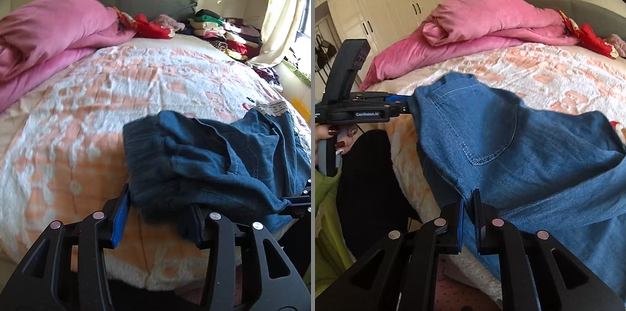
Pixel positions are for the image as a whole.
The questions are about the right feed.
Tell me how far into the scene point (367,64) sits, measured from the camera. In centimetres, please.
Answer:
approximately 140.5 centimetres
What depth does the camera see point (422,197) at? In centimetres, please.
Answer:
approximately 19.8 centimetres
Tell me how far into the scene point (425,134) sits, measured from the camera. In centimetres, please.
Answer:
approximately 12.9 centimetres
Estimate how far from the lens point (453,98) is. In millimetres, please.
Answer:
approximately 163 millimetres
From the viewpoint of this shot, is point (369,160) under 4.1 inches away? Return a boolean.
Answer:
false
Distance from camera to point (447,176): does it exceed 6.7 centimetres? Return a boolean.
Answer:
true
